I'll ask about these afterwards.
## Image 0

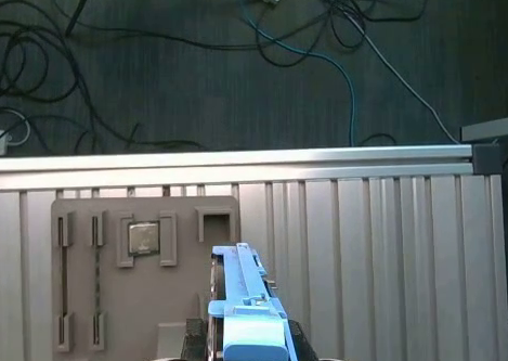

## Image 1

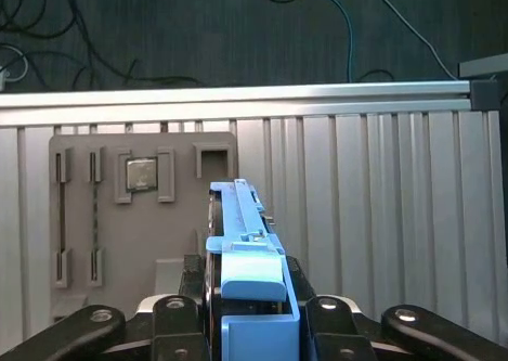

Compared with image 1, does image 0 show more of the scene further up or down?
up

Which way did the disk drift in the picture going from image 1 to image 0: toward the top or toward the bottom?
toward the bottom

